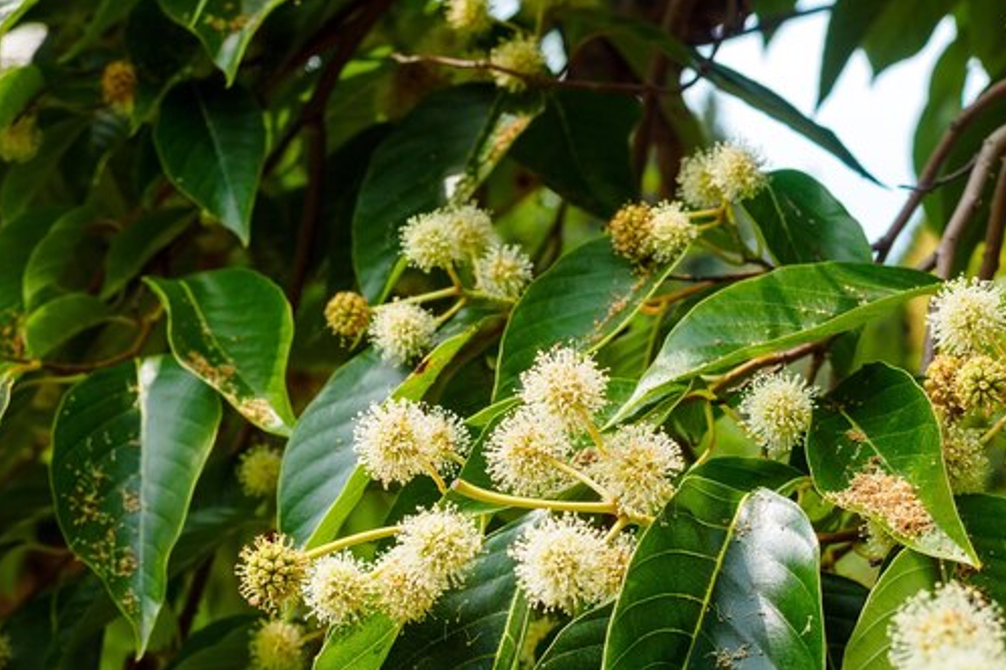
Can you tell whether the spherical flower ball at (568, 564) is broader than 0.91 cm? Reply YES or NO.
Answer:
YES
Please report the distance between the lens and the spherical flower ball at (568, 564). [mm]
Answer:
Approx. 416 mm
